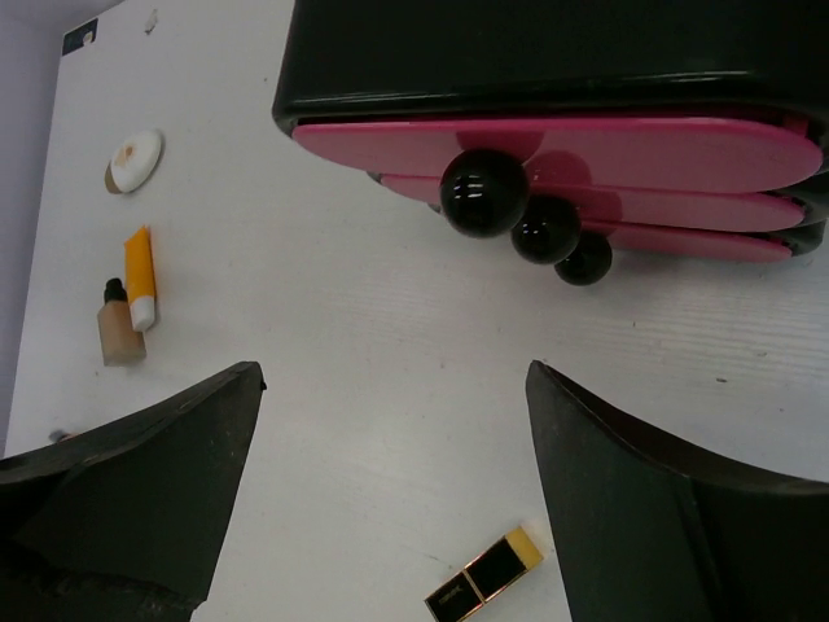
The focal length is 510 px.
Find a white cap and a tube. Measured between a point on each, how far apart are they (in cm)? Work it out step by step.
White cap: at (143, 307), depth ≈ 54.5 cm
Tube: at (136, 246), depth ≈ 57.3 cm
Offset across the image ≈ 7.4 cm
Depth offset = 57.3 - 54.5 = 2.8 cm
Total distance = sqrt(offset across the image^2 + depth offset^2) = sqrt(7.4^2 + 2.8^2) = 7.9 cm
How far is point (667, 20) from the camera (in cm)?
11.4
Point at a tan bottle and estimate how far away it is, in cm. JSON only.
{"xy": [122, 344], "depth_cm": 54.7}
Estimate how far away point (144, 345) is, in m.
0.565
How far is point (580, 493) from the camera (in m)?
0.105
